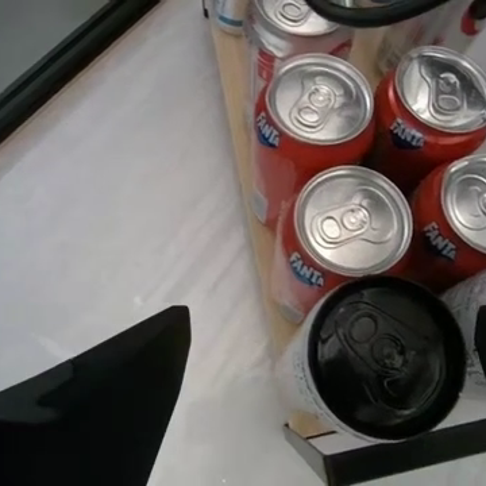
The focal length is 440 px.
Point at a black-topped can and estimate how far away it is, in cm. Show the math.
Position in the image: (370, 366)
Edges: (308, 316), (453, 405)
Apparent span = √((453 - 308)² + (405 - 316)²) = 170 px
Actual span ≈ 5.6 cm
Distance = focal length × actual span / apparent span = 440 × 5.6 / 170 = 14.5 cm
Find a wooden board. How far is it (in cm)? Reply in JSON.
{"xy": [228, 45], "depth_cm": 37.1}
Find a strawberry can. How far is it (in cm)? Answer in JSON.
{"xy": [343, 234], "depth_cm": 19.5}
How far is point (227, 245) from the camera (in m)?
0.359
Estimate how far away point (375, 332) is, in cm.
14.9
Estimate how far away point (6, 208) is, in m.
0.350
